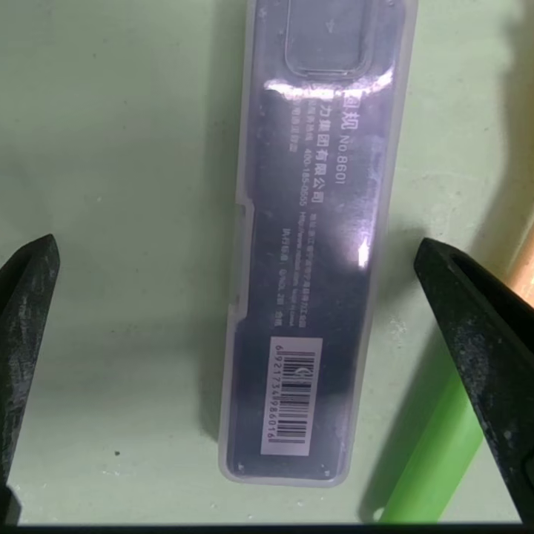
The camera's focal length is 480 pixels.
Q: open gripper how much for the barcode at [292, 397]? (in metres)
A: About 0.013 meters across.
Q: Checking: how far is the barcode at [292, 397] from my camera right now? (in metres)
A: About 0.124 meters.
